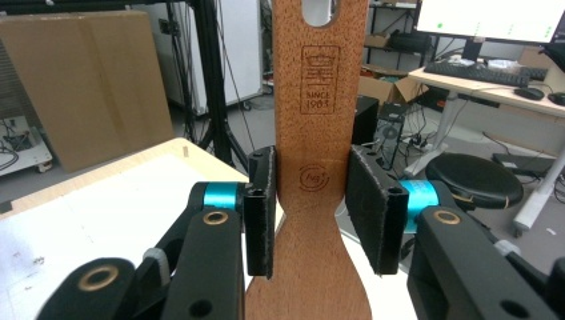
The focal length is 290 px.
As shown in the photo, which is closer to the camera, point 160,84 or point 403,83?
point 160,84

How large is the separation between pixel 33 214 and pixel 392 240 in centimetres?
76.2

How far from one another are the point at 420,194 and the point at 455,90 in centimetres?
145.0

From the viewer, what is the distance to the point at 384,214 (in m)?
0.073

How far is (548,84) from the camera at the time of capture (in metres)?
1.200

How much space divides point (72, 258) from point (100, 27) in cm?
158.1

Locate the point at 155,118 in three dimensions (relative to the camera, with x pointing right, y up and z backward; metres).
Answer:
(-0.891, 0.291, -2.025)

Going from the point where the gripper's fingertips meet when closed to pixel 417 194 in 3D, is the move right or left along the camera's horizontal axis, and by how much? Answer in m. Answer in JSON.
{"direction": "right", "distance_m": 0.028}

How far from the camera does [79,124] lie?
1.737 metres

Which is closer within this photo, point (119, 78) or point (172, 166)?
point (172, 166)

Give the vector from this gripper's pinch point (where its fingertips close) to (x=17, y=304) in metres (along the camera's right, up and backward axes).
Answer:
(-0.405, -0.211, -0.321)

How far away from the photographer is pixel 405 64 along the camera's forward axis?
2.867 metres

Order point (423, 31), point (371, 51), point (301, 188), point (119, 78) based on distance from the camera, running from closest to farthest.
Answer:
point (301, 188)
point (423, 31)
point (119, 78)
point (371, 51)

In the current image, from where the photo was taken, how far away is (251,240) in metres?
0.077

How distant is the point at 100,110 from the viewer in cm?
177.7

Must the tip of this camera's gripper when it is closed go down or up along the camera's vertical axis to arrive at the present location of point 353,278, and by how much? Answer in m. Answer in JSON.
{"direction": "down", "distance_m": 0.043}

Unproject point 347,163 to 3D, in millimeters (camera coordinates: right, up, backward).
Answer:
(22, -1, -99)

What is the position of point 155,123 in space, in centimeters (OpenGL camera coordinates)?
(-89.8, 25.6, -204.3)

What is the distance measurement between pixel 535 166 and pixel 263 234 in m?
2.321

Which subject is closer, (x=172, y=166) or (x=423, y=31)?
(x=172, y=166)

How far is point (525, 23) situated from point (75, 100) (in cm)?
230.4

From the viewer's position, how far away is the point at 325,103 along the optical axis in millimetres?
89

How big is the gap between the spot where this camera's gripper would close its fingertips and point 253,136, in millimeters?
2139

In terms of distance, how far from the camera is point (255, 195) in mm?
74

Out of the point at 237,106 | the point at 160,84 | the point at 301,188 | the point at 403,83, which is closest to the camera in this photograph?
the point at 301,188

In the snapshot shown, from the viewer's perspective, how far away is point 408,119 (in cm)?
235.1

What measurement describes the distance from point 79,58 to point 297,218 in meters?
1.978
